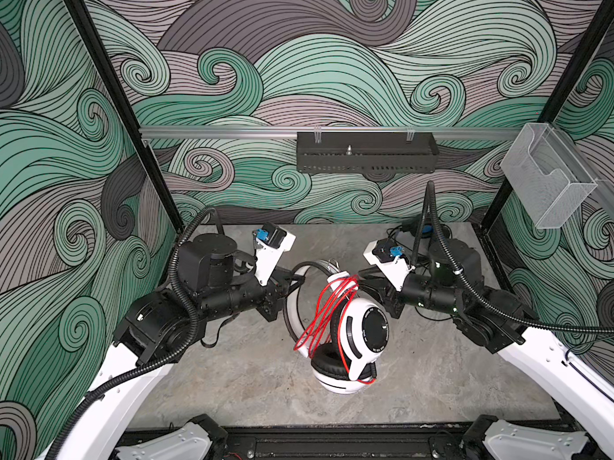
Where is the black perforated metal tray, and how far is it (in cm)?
(399, 152), 99.1 cm
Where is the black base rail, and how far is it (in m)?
(253, 450), 0.750 m
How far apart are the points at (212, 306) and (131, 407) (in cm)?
14.8
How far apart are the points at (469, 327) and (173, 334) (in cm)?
40.3
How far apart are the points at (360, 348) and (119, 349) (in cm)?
30.7
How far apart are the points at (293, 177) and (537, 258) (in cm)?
83.6
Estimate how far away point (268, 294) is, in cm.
49.7
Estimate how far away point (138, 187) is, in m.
1.016
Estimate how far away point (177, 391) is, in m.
0.848
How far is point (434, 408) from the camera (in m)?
0.823
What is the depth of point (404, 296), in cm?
56.2
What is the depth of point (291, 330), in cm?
57.9
